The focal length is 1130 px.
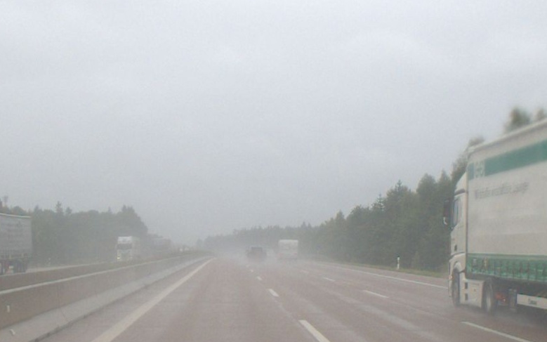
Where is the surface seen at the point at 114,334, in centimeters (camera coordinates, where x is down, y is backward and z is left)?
(268, -1932, 273)

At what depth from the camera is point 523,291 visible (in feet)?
83.5

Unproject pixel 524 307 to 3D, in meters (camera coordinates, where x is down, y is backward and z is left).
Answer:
(2.90, -25.20, -5.58)

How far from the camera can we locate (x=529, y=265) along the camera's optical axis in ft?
76.6

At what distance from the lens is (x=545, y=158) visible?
22.7 meters

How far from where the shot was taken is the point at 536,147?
23480 mm

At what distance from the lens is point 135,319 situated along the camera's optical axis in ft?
78.4

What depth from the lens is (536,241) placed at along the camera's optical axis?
23098mm

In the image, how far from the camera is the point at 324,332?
2058cm

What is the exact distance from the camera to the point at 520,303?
25.2m

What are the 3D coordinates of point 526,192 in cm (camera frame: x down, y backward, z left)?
(43, -2393, -533)

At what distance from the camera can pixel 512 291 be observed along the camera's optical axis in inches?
984
